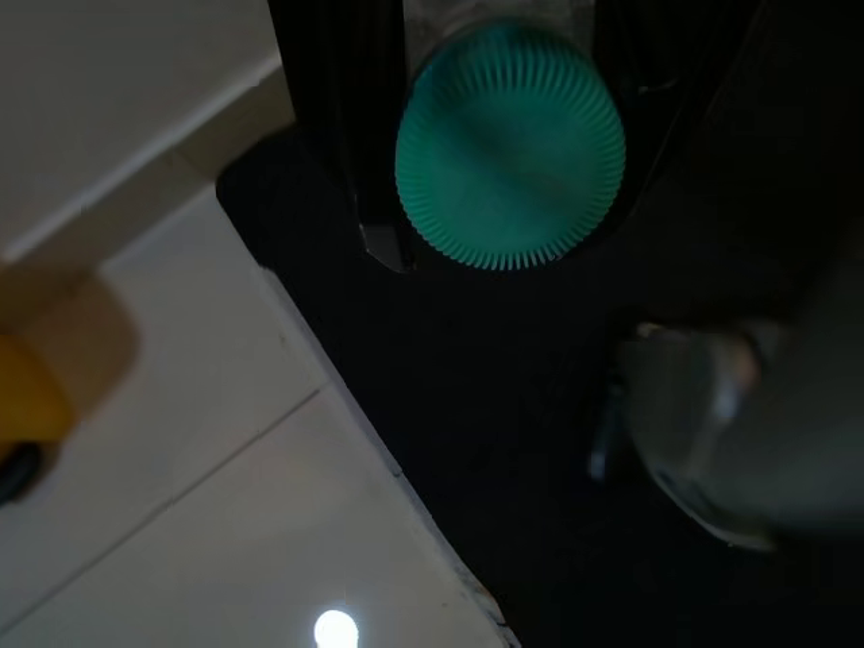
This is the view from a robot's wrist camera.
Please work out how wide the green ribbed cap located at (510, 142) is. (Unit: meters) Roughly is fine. 0.03 m.
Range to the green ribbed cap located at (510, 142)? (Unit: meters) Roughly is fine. 0.07 m.
